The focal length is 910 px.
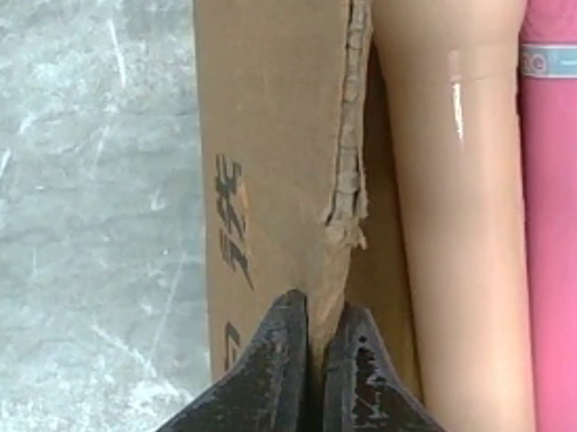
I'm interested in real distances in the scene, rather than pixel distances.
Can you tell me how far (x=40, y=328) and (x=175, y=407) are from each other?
51 mm

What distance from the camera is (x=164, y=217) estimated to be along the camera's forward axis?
0.983ft

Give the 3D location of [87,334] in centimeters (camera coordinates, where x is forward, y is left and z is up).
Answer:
(30.3, 6.5, -3.9)

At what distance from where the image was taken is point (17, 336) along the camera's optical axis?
30.2 cm

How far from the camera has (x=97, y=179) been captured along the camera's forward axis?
0.974ft

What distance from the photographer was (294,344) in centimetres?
11.8

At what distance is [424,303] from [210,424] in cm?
16.4

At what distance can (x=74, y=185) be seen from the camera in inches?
11.68

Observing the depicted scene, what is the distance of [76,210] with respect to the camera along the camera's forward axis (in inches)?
11.73

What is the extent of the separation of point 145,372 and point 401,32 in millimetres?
149

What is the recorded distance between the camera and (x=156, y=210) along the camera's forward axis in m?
0.299

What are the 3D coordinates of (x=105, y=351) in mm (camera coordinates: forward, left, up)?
(304, 59, -44)

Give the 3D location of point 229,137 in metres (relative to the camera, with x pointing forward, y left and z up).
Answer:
(0.209, 0.013, 0.018)

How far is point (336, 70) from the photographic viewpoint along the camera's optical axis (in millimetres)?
128

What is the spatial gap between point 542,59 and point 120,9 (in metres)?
0.133

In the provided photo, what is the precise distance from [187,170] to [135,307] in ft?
0.158

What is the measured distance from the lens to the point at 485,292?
0.802 feet

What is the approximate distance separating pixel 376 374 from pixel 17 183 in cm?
21.4
